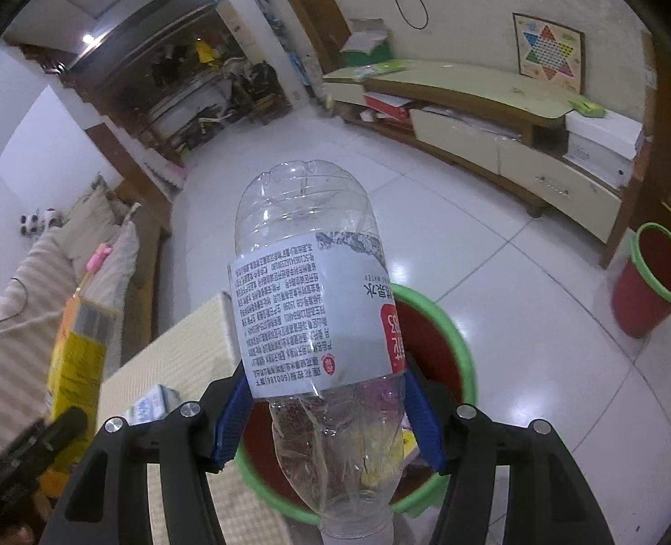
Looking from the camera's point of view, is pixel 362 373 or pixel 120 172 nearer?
pixel 362 373

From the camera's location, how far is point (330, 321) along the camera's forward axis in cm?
8.6

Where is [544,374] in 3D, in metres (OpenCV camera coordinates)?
(0.531, 0.246, 0.511)

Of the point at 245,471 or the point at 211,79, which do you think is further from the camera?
the point at 211,79

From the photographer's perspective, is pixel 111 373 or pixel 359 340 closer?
pixel 359 340

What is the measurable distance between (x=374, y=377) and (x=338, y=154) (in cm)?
161.3

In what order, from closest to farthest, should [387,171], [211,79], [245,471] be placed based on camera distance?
[245,471] → [387,171] → [211,79]

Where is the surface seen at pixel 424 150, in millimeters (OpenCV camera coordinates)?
(440, -609, 1223)

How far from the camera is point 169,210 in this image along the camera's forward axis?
2093 mm

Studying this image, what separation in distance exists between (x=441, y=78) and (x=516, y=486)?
4.098 feet

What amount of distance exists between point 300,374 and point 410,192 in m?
1.117

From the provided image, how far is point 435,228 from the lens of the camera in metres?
0.925

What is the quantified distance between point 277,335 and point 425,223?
3.137 ft

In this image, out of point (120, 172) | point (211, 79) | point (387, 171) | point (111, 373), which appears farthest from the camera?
point (211, 79)

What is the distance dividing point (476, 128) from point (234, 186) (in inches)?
62.97

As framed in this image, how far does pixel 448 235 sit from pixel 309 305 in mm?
902

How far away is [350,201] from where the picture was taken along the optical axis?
10.8 centimetres

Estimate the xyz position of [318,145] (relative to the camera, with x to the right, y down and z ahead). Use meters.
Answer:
(-0.106, -0.857, 1.715)

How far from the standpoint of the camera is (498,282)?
71.5cm

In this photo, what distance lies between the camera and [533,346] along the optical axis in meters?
0.566

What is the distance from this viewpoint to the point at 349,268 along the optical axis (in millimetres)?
93

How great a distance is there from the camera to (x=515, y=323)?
2.047 feet

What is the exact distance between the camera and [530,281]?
674 mm
